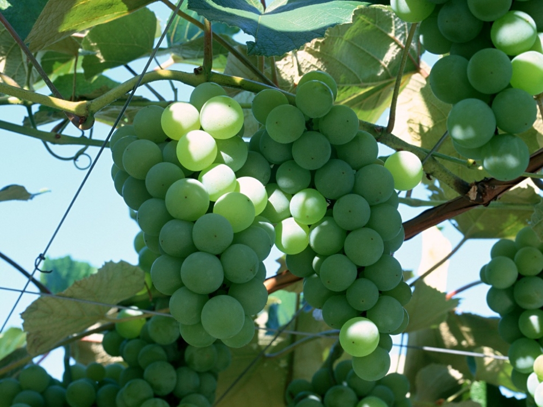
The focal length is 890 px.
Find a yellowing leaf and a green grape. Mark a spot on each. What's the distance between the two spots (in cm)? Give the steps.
Yellowing leaf: pixel (76, 313), depth ~ 63.1 cm
Green grape: pixel (451, 80), depth ~ 42.4 cm
Offset in the image plane ~ 26.4 cm
Depth offset = 63.1 - 42.4 = 20.7 cm
Straight-line distance = sqrt(offset in the image plane**2 + depth offset**2) = sqrt(26.4**2 + 20.7**2) = 33.5 cm
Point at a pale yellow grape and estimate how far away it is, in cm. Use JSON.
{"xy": [180, 119], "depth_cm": 44.3}
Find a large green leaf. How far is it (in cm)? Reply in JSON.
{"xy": [357, 60], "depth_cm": 63.7}
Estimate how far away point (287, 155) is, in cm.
46.0
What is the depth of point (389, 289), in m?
0.446
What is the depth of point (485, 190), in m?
0.509
